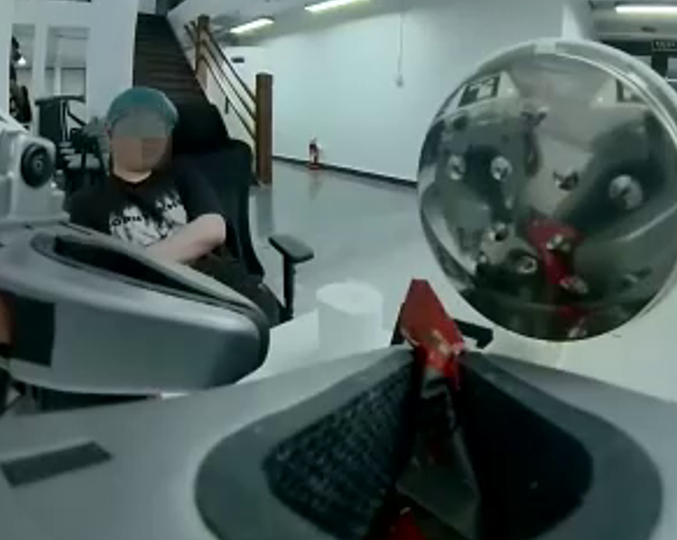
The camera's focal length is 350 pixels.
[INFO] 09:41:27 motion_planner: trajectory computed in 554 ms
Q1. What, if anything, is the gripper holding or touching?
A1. The gripper appears to be holding a red and dark object between its jaws.

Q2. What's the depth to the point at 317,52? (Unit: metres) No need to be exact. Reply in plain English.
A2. The depth of the point at 317,52 is 4.6 m.

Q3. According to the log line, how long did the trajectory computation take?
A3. 554 ms

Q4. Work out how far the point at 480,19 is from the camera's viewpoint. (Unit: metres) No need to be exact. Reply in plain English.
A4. The distance from the camera to the point at 480,19 comes out to 2.8 m.

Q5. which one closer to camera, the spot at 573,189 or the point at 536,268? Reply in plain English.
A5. Of the spot at 573,189 and the point at 536,268, the camera is closer to the spot at 573,189.

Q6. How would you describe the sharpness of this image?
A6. The image is somewhat soft and lacks fine detail.

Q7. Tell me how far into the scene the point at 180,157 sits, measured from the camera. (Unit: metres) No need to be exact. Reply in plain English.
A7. Measured from the camera, the point at 180,157 is 1.2 m away.

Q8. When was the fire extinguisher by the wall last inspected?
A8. The photograph does not show when the fire extinguisher was last inspected, so I cannot tell.

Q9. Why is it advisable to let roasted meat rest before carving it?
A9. Resting allows the juices to redistribute within the meat, so that less liquid is lost when it is carved.

